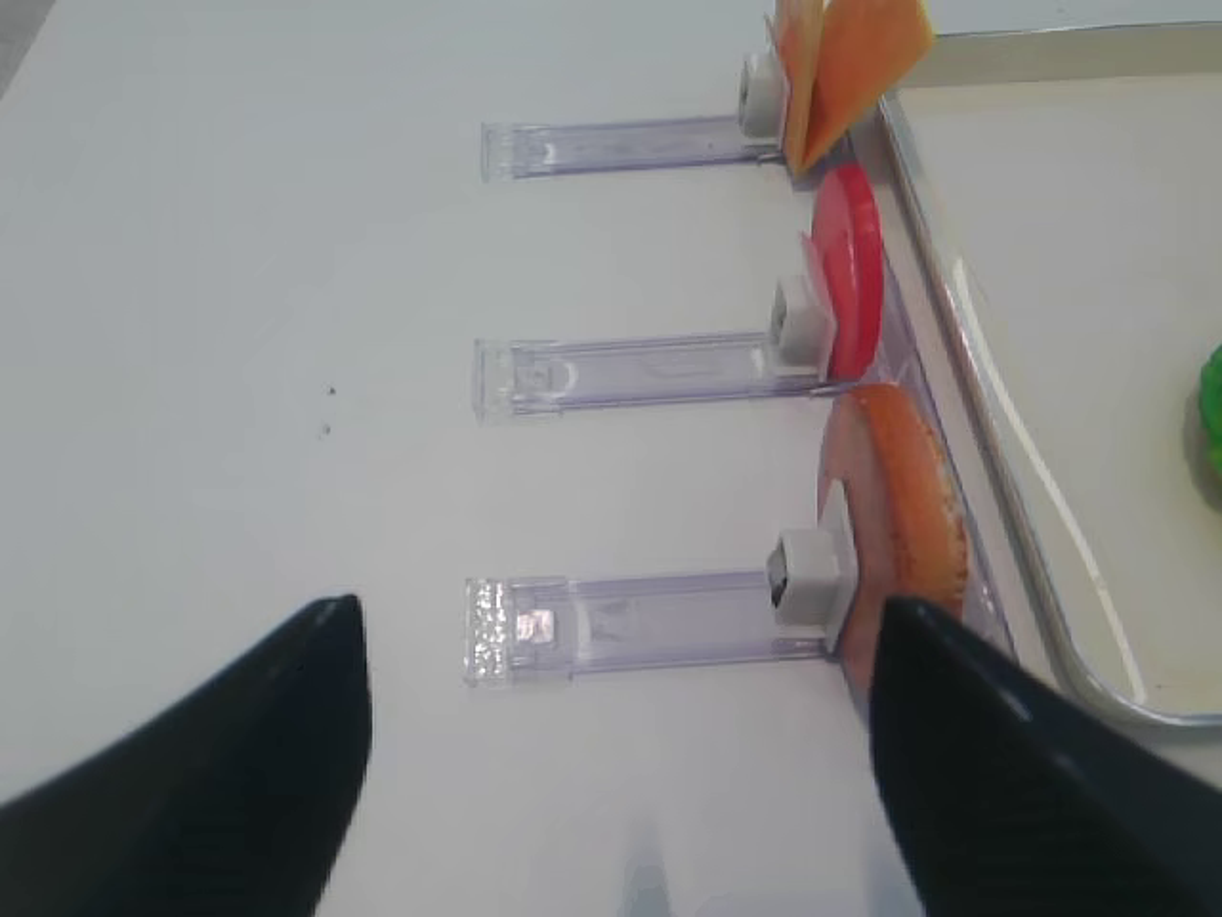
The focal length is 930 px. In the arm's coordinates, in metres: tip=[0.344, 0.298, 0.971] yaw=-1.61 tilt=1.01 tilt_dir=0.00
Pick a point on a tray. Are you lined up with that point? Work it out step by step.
Tray: pixel (1075, 272)
Where the gripper would land if it went straight down: (658, 901)
Gap right in the picture ≈ 0.195 m
Gap up in the picture ≈ 0.250 m
Picture right, in the arm's axes = (cos(yaw), sin(yaw)) = (cos(-1.61), sin(-1.61)) = (-0.039, -0.999)
Picture up, in the arm's axes = (-sin(yaw), cos(yaw)) = (0.999, -0.039)
Move = gap right · picture right + gap up · picture up = 0.195 · (-0.039, -0.999) + 0.250 · (0.999, -0.039) = (0.242, -0.205) m
Goal = tip + move = (0.344, 0.298) + (0.242, -0.205) = (0.586, 0.093) m
Length of the move = √(0.242² + (-0.205)²) = 0.317 m
Lined up (within 0.02 m)? 0.317 ≥ 0.02, so no
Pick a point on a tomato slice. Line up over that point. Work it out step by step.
Tomato slice: pixel (846, 230)
Where the gripper would land if it went straight down: (658, 901)
Gap right in the picture ≈ 0.077 m
Gap up in the picture ≈ 0.203 m
Picture right, in the arm's axes = (cos(yaw), sin(yaw)) = (cos(-1.61), sin(-1.61)) = (-0.039, -0.999)
Picture up, in the arm's axes = (-sin(yaw), cos(yaw)) = (0.999, -0.039)
Move = gap right · picture right + gap up · picture up = 0.077 · (-0.039, -0.999) + 0.203 · (0.999, -0.039) = (0.200, -0.085) m
Goal = tip + move = (0.344, 0.298) + (0.200, -0.085) = (0.544, 0.213) m
Length of the move = √(0.200² + (-0.085)²) = 0.217 m
Lined up already (within 0.02 m)? 0.217 ≥ 0.02, so no
